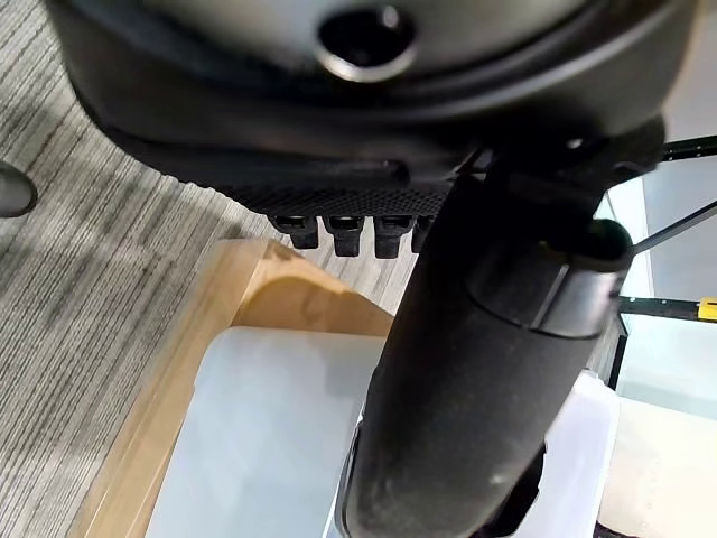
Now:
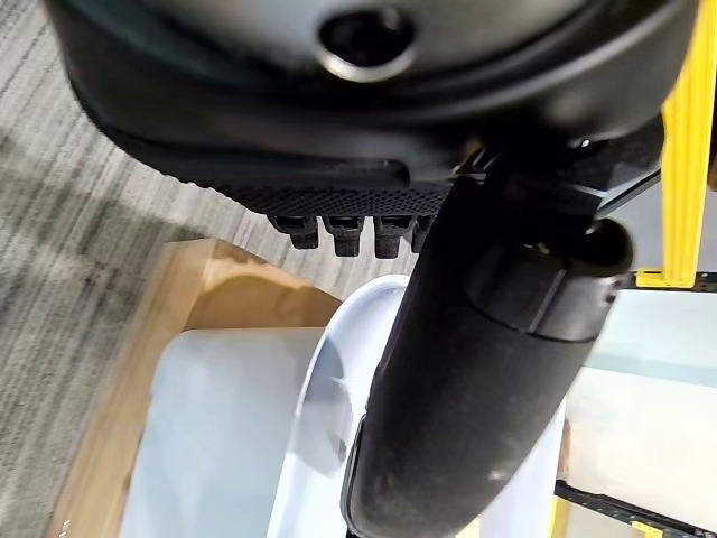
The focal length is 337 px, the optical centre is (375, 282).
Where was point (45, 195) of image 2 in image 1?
[114, 186]
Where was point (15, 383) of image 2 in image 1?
[68, 363]
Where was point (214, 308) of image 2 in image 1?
[259, 307]
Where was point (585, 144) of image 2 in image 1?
on the gripper
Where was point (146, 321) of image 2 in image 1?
[194, 313]
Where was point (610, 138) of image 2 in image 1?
on the gripper
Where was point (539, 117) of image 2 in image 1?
on the gripper
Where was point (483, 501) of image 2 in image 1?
on the gripper
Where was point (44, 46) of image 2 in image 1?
hidden
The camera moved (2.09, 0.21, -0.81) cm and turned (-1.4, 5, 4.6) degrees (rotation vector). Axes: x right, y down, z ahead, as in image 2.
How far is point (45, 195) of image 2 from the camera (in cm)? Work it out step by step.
Same point in image 1: (114, 186)
Lens distortion: small
With the camera's turn undone = (114, 186) rotated by (1.4, -5, -4.6) degrees = (53, 194)
Parallax in x = 53 − 45 = 8 px, too small to triangulate
Depth by eye ≈ 38.0 cm
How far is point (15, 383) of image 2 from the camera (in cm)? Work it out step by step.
Same point in image 1: (68, 363)
Lens distortion: small
With the camera's turn undone = (68, 363) rotated by (1.4, -5, -4.6) degrees = (20, 389)
Parallax in y = 389 − 383 = 6 px, too small to triangulate
Depth by eye ≈ 36.4 cm
